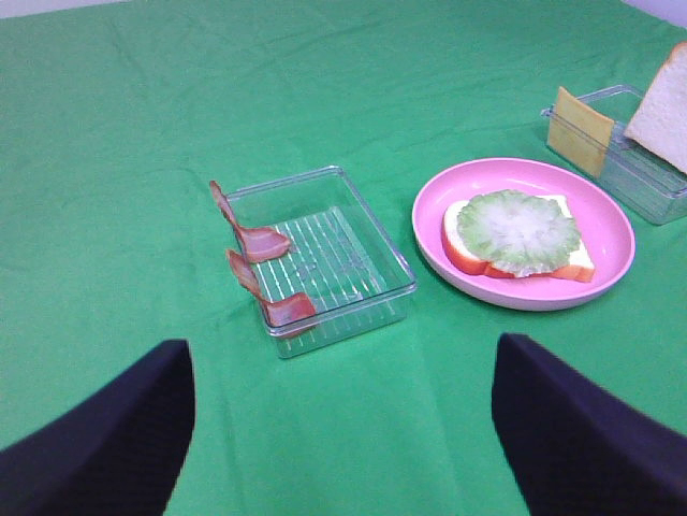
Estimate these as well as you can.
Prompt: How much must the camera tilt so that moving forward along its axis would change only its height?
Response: 45 degrees

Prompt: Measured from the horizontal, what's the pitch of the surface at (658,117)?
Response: 81 degrees

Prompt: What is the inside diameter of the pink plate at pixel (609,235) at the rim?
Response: 7.8in

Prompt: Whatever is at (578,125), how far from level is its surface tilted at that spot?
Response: 88 degrees

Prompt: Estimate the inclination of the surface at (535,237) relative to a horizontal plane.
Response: 3 degrees

